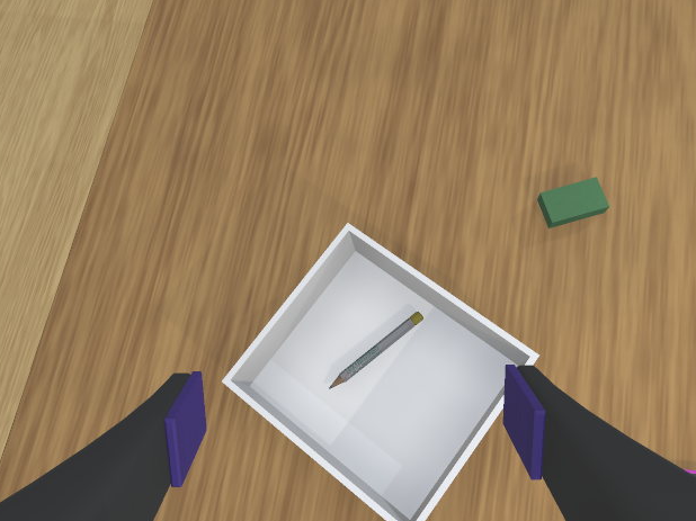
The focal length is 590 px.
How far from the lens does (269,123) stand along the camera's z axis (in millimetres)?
520

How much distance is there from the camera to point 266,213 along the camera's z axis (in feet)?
1.625

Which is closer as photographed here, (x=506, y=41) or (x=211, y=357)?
(x=211, y=357)

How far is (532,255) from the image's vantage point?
45.9 centimetres

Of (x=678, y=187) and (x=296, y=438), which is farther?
(x=678, y=187)

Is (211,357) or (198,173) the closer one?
(211,357)

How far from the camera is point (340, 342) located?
1.487 feet

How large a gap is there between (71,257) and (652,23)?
0.539m

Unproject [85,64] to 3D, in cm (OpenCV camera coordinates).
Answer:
(-75.5, -56.2, 167.7)

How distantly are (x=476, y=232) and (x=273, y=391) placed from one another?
0.666 ft

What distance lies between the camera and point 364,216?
1.589ft

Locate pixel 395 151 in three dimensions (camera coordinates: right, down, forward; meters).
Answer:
(0.041, -0.093, 0.498)

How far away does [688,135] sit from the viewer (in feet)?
1.552

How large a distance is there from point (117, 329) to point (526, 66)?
0.411 m

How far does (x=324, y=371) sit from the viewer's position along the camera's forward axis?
44.8 cm

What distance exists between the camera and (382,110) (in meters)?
0.511

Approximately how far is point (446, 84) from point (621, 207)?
17.7 centimetres
